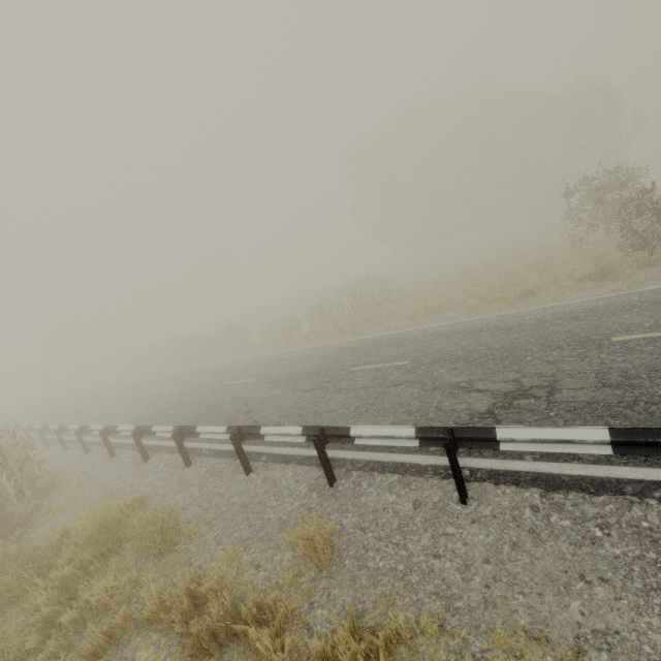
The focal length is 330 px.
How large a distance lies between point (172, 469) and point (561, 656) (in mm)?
7576

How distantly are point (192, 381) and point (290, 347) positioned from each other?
484 cm

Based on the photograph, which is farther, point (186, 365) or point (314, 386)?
point (186, 365)

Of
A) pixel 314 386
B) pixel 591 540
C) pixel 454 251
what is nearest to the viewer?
pixel 591 540

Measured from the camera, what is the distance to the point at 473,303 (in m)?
13.6

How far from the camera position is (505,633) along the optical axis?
2.66 meters

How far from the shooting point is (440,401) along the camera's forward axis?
6.21 metres

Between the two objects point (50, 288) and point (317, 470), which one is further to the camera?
point (50, 288)

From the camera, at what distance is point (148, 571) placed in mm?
4754

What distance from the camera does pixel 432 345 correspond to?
930cm

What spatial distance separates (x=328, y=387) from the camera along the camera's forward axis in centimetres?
874

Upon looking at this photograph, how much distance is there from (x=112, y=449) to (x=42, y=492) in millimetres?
1751

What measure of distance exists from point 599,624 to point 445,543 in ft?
4.46

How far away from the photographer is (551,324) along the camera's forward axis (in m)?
7.96

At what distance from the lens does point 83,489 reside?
833 cm

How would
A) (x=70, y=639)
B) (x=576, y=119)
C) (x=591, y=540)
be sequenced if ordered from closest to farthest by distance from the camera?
(x=591, y=540) < (x=70, y=639) < (x=576, y=119)

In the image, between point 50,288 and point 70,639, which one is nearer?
point 70,639

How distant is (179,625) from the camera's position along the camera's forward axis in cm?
360

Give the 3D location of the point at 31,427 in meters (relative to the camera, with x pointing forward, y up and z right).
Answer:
(14.41, -4.21, -13.03)

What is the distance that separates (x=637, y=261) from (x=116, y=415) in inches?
805

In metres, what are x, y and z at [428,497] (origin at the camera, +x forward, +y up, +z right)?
(4.35, -2.20, 1.29)

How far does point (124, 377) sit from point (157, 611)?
27.0m

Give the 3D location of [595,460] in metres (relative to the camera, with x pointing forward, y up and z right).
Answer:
(3.87, -1.52, 3.10)
